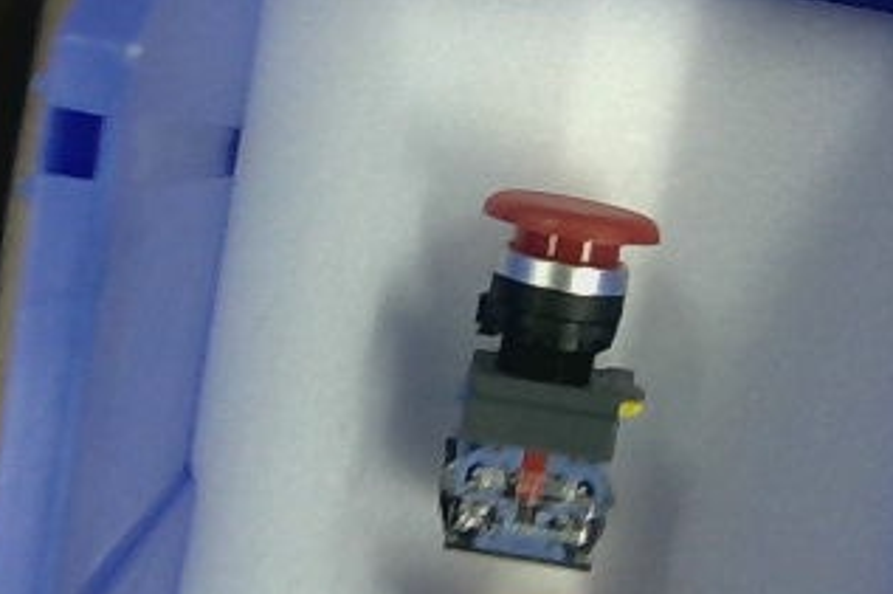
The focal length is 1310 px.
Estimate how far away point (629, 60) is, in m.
0.301
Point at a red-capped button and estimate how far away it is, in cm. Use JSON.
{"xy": [573, 232], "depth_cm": 26.5}
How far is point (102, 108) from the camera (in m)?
0.195
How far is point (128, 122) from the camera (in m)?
0.200
